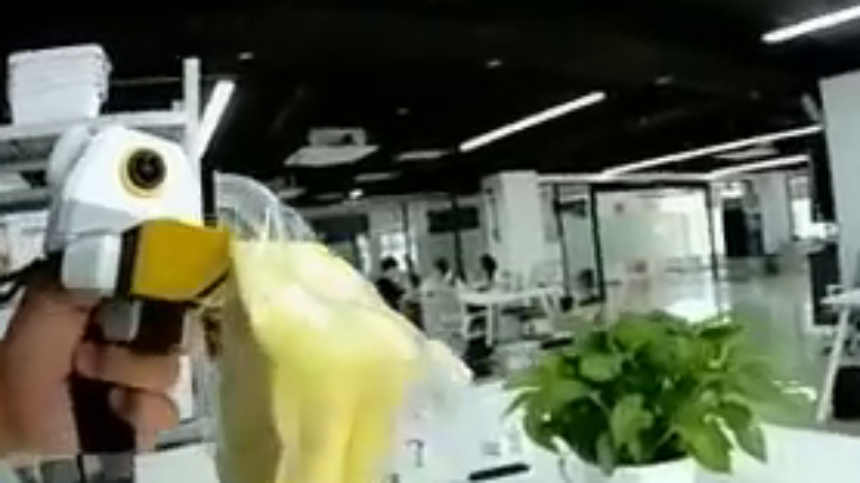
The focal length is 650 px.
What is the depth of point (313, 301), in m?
0.16
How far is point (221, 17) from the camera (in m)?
3.17
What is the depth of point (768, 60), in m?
4.94
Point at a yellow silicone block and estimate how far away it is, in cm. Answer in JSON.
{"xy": [323, 366], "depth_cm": 14.8}
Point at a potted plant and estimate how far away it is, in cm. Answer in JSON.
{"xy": [654, 397], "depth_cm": 77.9}
